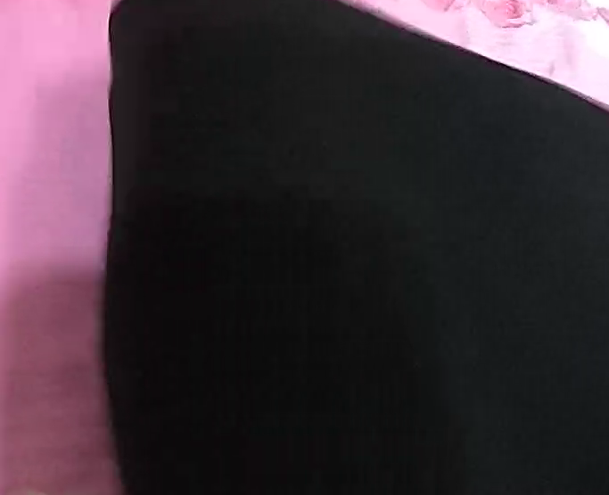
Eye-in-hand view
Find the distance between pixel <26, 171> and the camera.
About 146mm.

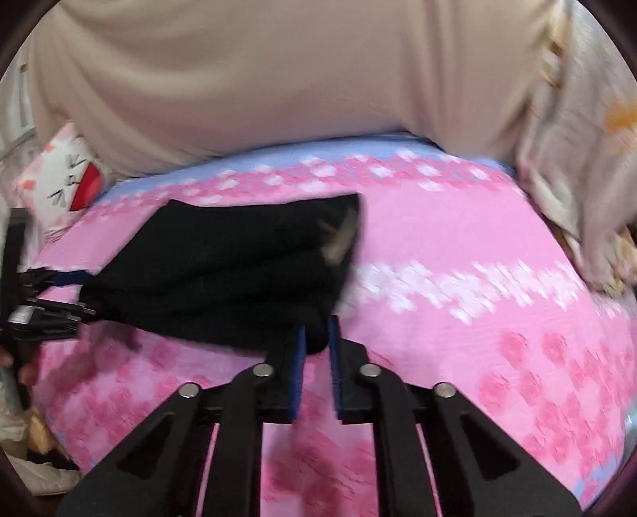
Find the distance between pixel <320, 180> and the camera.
About 429mm.

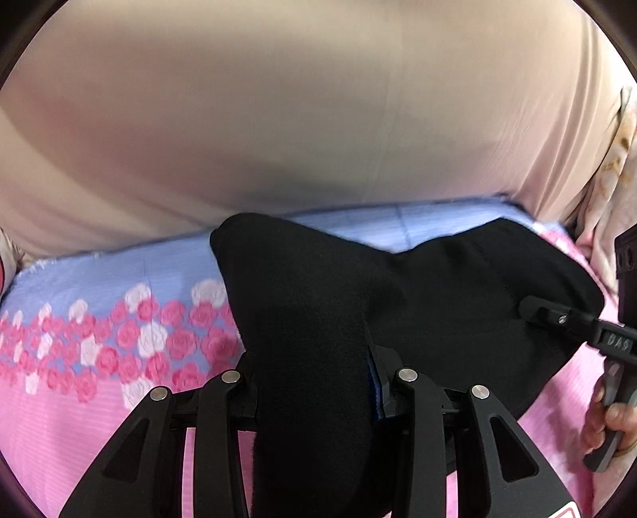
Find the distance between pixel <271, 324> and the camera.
About 85mm.

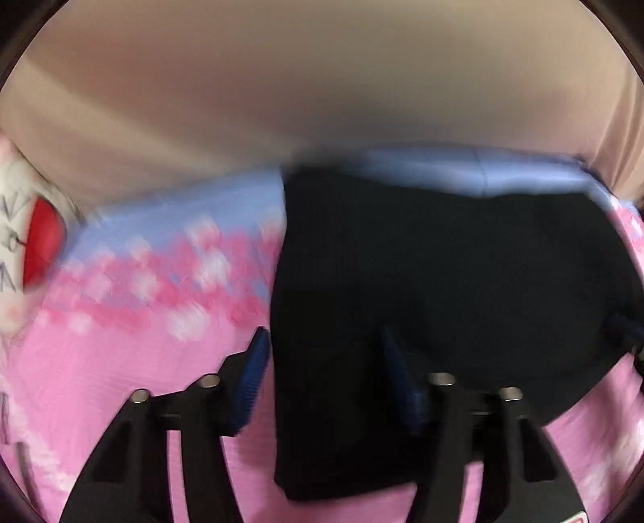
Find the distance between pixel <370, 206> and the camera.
About 181mm.

